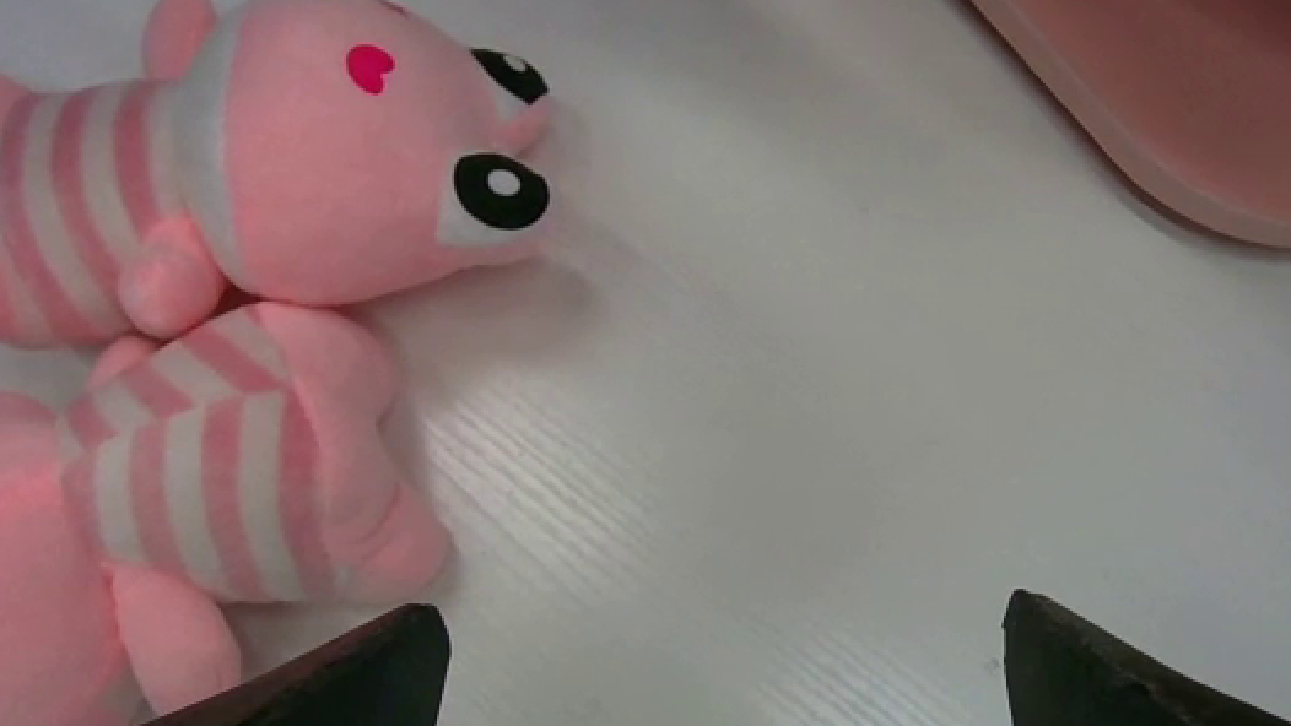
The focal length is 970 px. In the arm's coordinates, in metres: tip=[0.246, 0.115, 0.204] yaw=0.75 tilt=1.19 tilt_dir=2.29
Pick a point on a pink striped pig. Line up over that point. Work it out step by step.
Pink striped pig: at (312, 150)
Spot straight below the gripper: (696, 723)
Error right in the image ≈ -0.111 m
Error up in the image ≈ 0.150 m
Image right, in the arm's axes = (cos(yaw), sin(yaw)) = (cos(0.75), sin(0.75)) = (0.732, 0.682)
Image up, in the arm's axes = (-sin(yaw), cos(yaw)) = (-0.682, 0.732)
Move = error right × image right + error up × image up = -0.111 × (0.732, 0.682) + 0.150 × (-0.682, 0.732) = (-0.184, 0.034) m
New position = tip + move = (0.246, 0.115) + (-0.184, 0.034) = (0.062, 0.149) m
Distance to move = √((-0.184)² + 0.034²) = 0.187 m
Lined up to begin with (within 0.02 m)? 0.187 ≥ 0.02, so no
